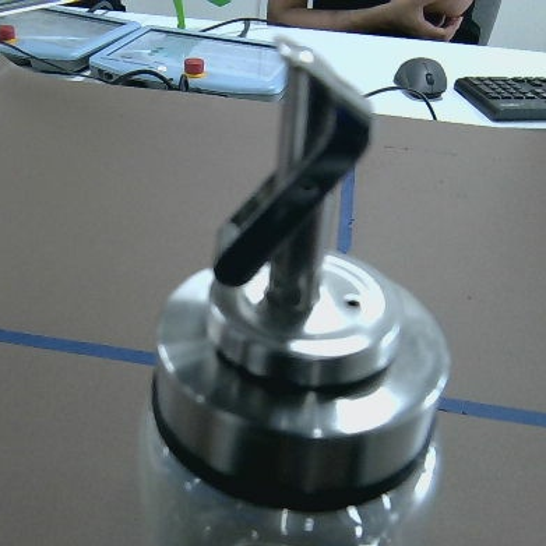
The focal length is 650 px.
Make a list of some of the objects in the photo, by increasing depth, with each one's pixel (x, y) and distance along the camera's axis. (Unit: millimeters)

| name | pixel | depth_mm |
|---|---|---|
| red emergency stop button | [194, 66] | 899 |
| black computer mouse | [426, 76] | 984 |

